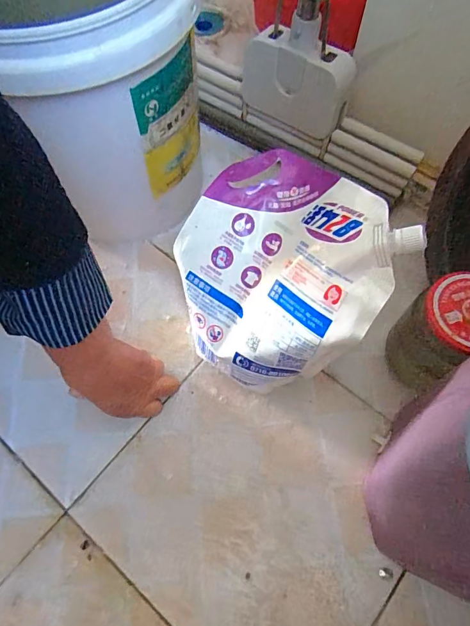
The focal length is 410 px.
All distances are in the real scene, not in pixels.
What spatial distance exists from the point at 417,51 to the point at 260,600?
60.8 cm

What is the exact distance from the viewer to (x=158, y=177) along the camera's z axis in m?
0.477

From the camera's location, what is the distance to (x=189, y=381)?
1.587 feet

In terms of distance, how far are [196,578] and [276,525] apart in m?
0.093

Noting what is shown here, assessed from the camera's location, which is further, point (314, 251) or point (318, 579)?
point (318, 579)

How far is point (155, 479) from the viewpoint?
44.3cm

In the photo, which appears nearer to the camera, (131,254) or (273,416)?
(273,416)

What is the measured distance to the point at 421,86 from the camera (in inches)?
20.20

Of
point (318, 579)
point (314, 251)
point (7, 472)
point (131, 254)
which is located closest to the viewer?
point (314, 251)

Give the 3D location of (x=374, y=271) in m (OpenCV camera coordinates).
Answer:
(0.114, -0.034, 0.334)

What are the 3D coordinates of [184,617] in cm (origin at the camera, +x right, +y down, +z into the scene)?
(-4.9, 29.1, 38.9)

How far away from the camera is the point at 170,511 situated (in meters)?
0.428

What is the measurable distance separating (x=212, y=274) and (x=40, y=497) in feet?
0.985

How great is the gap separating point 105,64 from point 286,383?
364 millimetres

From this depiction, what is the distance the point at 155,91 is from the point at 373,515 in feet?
1.529

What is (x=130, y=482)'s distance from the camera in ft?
1.448

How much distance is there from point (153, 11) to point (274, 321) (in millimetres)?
283

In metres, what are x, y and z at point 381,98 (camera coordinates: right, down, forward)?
(0.202, -0.296, 0.563)

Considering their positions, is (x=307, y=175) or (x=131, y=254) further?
(x=131, y=254)

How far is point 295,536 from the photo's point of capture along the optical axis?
41.7 centimetres

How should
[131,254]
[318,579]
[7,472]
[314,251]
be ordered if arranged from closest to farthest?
[314,251], [318,579], [7,472], [131,254]

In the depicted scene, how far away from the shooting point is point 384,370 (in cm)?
49.4

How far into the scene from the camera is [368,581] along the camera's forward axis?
399mm
